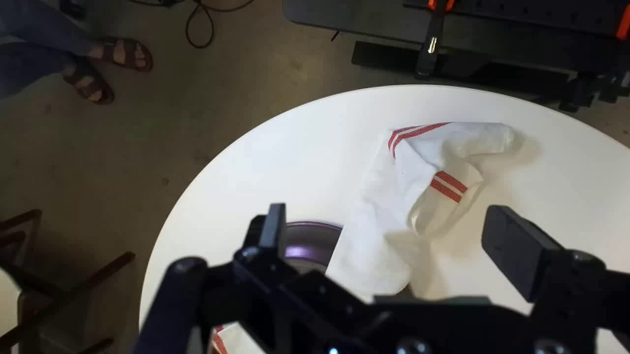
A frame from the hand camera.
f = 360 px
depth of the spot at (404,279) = 0.5 metres
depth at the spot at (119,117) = 1.6 metres
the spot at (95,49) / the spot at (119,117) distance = 0.3 metres
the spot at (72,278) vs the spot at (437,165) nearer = The spot at (437,165)
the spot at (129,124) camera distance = 1.6 metres
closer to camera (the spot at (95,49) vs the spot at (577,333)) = The spot at (577,333)
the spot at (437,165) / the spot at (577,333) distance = 0.4 metres
